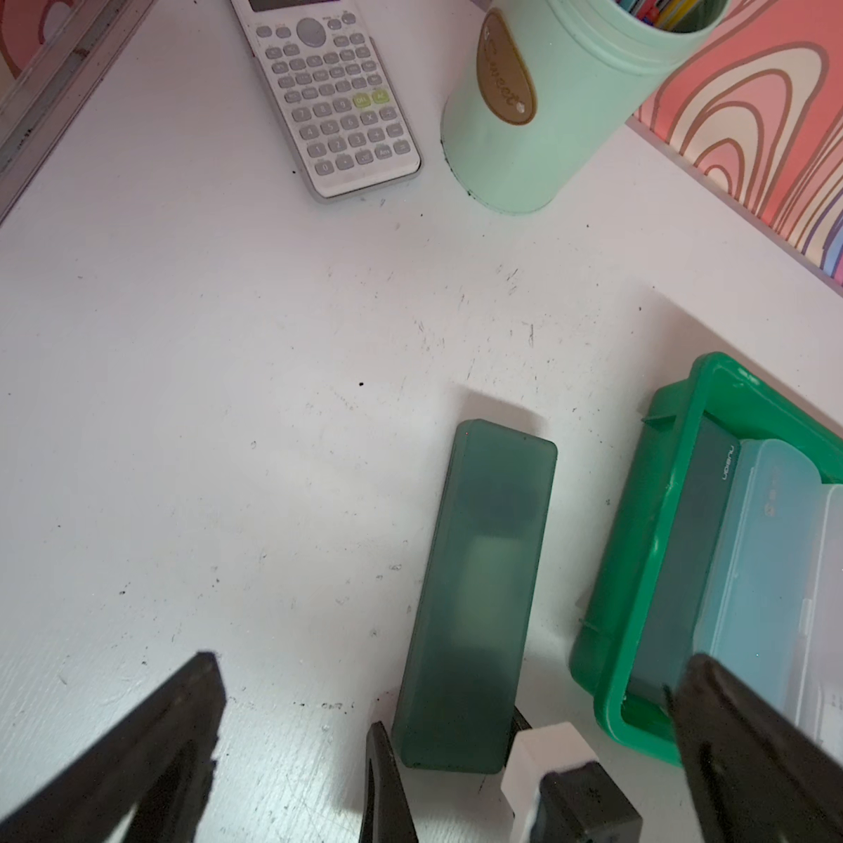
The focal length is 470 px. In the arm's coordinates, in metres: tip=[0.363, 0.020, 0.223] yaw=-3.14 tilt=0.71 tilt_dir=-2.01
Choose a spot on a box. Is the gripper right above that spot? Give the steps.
Box: at (646, 555)
Spot straight below the gripper: (331, 557)
Error right in the picture ≈ 0.189 m
Error up in the picture ≈ -0.001 m
Picture right, in the arm's axes = (cos(yaw), sin(yaw)) = (cos(-3.14), sin(-3.14)) = (-1.000, -0.002)
Picture up, in the arm's axes = (-sin(yaw), cos(yaw)) = (0.002, -1.000)
Move = error right × picture right + error up × picture up = 0.189 × (-1.000, -0.002) + (-0.001) × (0.002, -1.000) = (-0.189, 0.001) m
Goal = tip + move = (0.363, 0.020) + (-0.189, 0.001) = (0.174, 0.021) m
Distance to move = √((-0.189)² + 0.001²) = 0.189 m
Lined up (within 0.02 m)? 0.189 ≥ 0.02, so no
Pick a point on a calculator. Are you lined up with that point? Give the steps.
Calculator: at (334, 93)
Spot straight below the gripper: (331, 557)
Error right in the picture ≈ -0.011 m
Error up in the picture ≈ 0.280 m
Picture right, in the arm's axes = (cos(yaw), sin(yaw)) = (cos(-3.14), sin(-3.14)) = (-1.000, -0.002)
Picture up, in the arm's axes = (-sin(yaw), cos(yaw)) = (0.002, -1.000)
Move = error right × picture right + error up × picture up = -0.011 × (-1.000, -0.002) + 0.280 × (0.002, -1.000) = (0.012, -0.280) m
Goal = tip + move = (0.363, 0.020) + (0.012, -0.280) = (0.375, -0.260) m
Distance to move = √(0.012² + (-0.280)²) = 0.280 m
Lined up (within 0.02 m)? 0.280 ≥ 0.02, so no
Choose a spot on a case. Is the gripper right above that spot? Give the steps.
Case: at (480, 584)
Spot straight below the gripper: (331, 557)
Error right in the picture ≈ 0.090 m
Error up in the picture ≈ -0.018 m
Picture right, in the arm's axes = (cos(yaw), sin(yaw)) = (cos(-3.14), sin(-3.14)) = (-1.000, -0.002)
Picture up, in the arm's axes = (-sin(yaw), cos(yaw)) = (0.002, -1.000)
Move = error right × picture right + error up × picture up = 0.090 × (-1.000, -0.002) + (-0.018) × (0.002, -1.000) = (-0.090, 0.018) m
Goal = tip + move = (0.363, 0.020) + (-0.090, 0.018) = (0.273, 0.038) m
Distance to move = √((-0.090)² + 0.018²) = 0.092 m
Lined up (within 0.02 m)? 0.092 ≥ 0.02, so no
